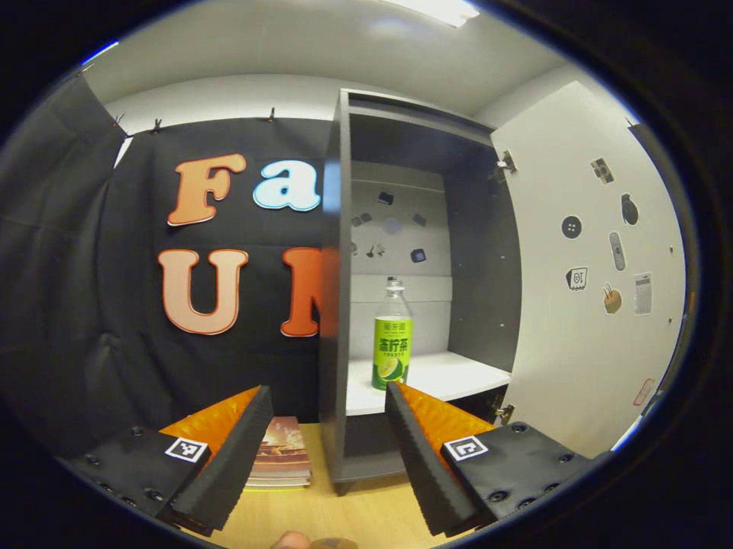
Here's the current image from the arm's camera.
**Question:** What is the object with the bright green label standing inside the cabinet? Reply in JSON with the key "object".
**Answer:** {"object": "bottle"}

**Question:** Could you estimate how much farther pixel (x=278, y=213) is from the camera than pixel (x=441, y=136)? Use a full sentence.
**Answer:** Pixel (x=278, y=213) sits deeper in the scene than pixel (x=441, y=136), by 10.1 in.

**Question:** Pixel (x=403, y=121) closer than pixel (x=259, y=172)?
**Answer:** Yes

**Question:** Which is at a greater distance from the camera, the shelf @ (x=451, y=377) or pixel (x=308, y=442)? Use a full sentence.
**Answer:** Comparing how far the shelf @ (x=451, y=377) and pixel (x=308, y=442) are from the camera, the farther is pixel (x=308, y=442).

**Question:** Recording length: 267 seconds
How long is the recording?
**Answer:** The recording is 267 seconds long.

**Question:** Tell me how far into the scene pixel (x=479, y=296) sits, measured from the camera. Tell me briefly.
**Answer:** The camera is separated from pixel (x=479, y=296) by 22.2 in.

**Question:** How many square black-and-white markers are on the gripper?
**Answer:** There are two square markers, one on each side of the gripper.

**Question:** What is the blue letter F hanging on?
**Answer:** The F is orange, not blue; it's on black cloth.

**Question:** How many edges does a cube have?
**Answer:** A cube has 12 edges.

